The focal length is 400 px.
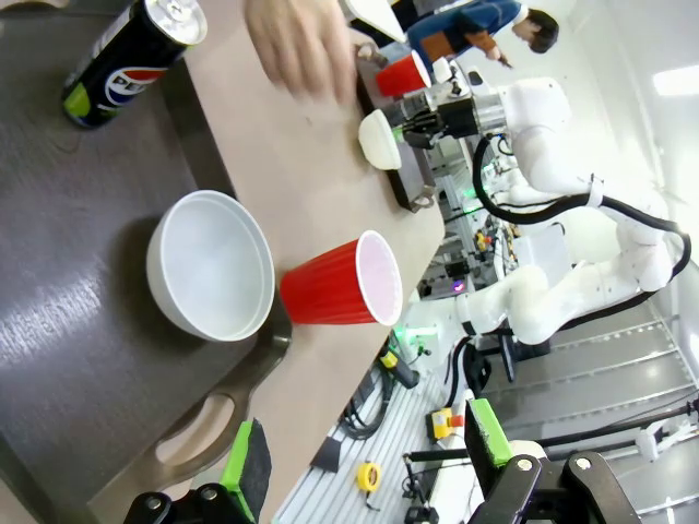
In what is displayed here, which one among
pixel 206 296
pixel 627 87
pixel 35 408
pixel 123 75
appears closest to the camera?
pixel 35 408

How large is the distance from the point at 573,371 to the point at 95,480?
152.04 inches

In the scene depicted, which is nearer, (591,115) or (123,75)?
(123,75)

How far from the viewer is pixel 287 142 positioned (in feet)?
1.609

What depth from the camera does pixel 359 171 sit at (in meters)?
0.672

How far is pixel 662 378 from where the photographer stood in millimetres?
2719

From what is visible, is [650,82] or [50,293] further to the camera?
[650,82]

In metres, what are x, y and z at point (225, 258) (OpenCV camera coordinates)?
(-0.102, -0.008, 0.315)

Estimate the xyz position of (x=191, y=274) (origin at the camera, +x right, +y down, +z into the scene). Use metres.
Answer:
(-0.123, 0.005, 0.294)

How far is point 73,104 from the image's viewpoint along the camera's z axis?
210mm

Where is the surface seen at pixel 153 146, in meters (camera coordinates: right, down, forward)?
(-0.164, -0.102, 0.294)

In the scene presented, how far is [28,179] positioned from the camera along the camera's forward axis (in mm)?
192

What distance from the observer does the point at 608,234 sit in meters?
3.543

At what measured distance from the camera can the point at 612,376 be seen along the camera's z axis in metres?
2.990

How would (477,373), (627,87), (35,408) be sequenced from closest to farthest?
(35,408), (477,373), (627,87)

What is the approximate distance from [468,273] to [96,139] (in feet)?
7.811

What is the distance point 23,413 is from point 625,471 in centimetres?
320.6

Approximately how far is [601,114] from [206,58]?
4742mm

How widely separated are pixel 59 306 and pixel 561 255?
2673 millimetres

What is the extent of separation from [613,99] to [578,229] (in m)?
1.533

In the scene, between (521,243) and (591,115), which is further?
(591,115)

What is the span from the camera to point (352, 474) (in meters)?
0.691

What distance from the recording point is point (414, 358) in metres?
1.001
